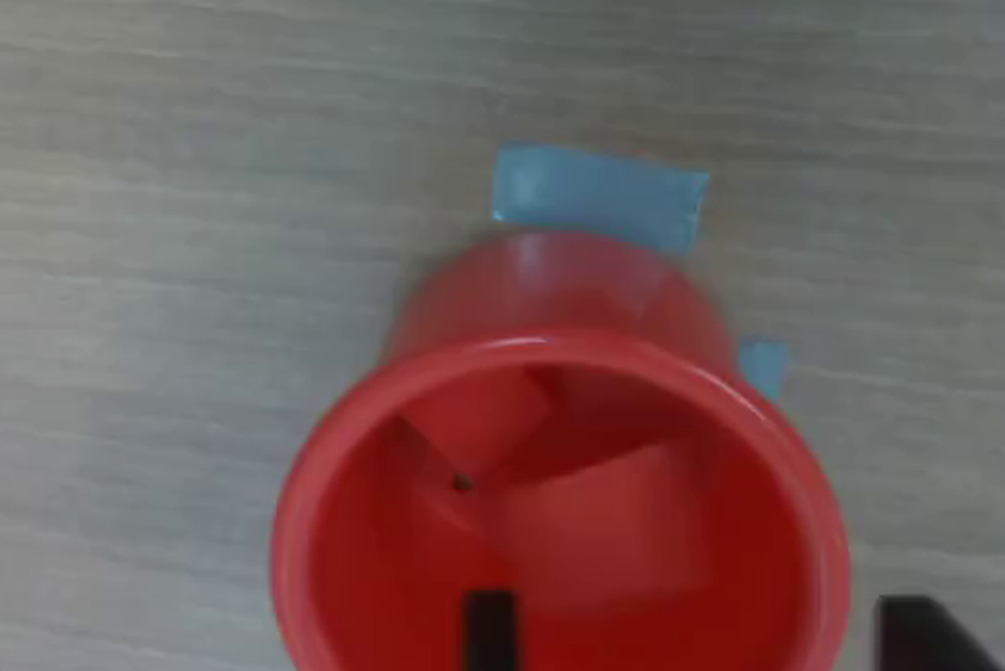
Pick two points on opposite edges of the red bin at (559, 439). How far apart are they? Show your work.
True span ≈ 8.3 cm
Edges: (292, 468), (820, 468)
Apparent span = 820 - 292 = 528 px
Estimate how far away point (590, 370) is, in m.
0.26
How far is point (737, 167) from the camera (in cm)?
24.3
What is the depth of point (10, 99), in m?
0.25
